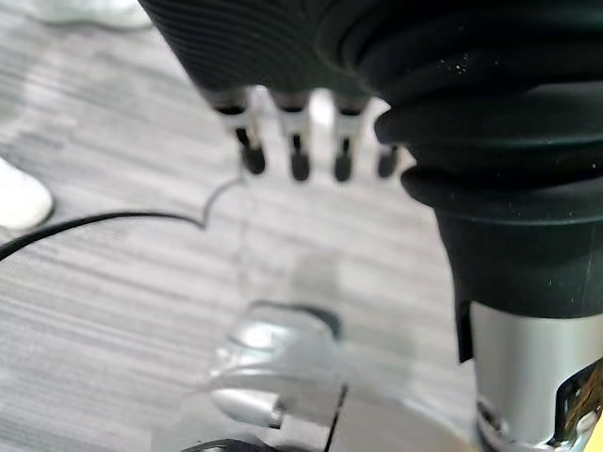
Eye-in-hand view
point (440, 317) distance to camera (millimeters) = 592
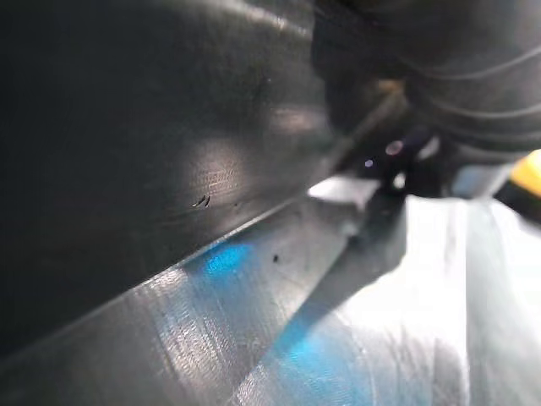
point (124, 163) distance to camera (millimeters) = 43
